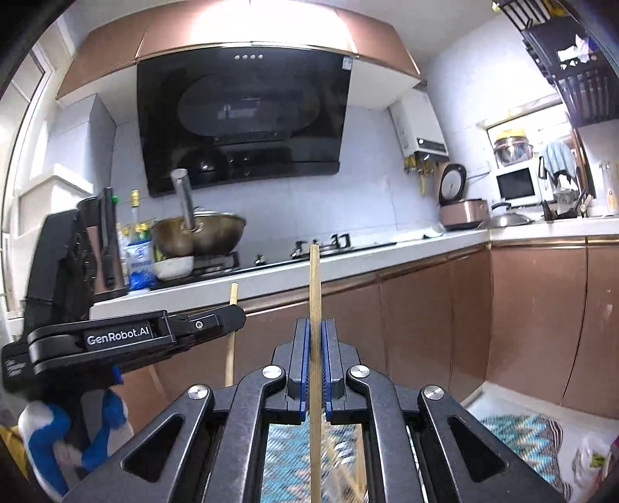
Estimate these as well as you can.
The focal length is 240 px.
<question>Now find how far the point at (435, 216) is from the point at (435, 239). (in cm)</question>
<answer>88.5 centimeters</answer>
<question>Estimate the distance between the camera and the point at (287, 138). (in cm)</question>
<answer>90.0 centimeters</answer>
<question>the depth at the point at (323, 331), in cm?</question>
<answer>11.7 centimeters</answer>
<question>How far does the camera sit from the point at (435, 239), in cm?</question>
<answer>66.8 centimeters</answer>
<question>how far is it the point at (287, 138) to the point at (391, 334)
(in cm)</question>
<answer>83.9 centimeters</answer>
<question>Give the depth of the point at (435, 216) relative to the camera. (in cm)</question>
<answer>140.9 centimeters</answer>
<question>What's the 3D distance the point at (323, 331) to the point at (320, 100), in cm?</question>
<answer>100.5 centimeters</answer>
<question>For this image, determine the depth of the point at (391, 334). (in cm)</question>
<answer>60.1 centimeters</answer>
